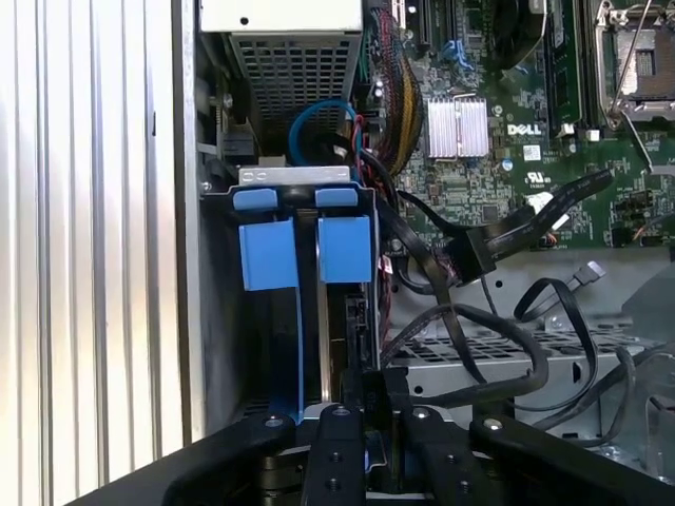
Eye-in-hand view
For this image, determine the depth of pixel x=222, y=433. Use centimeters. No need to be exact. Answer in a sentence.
Seen from the camera, pixel x=222, y=433 lies at a depth of 10cm.
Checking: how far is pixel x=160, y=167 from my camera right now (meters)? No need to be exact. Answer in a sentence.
The distance from the camera to pixel x=160, y=167 is 0.32m.
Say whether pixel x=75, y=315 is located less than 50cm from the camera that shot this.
yes
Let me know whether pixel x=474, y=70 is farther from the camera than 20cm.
yes
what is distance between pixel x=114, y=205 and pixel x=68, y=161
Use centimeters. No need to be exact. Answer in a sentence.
The actual distance between pixel x=114, y=205 and pixel x=68, y=161 is close to 5cm.
